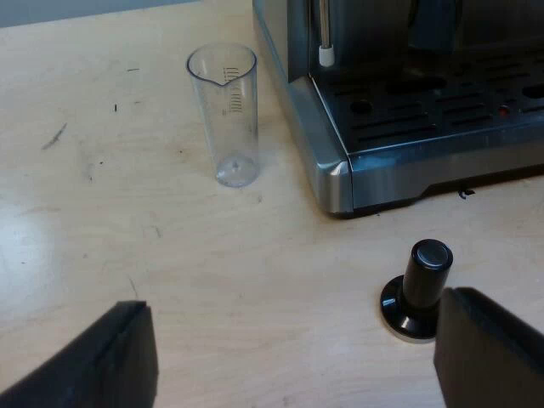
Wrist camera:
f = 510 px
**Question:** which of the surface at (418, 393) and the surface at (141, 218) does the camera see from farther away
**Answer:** the surface at (141, 218)

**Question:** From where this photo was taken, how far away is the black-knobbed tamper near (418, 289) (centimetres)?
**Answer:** ~32.9 cm

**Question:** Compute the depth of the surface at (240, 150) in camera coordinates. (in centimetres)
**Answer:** ~42.1 cm

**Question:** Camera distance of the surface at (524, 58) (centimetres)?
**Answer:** ~47.1 cm

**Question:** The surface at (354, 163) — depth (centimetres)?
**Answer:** ~39.1 cm

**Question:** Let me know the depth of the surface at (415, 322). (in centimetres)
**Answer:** ~34.9 cm

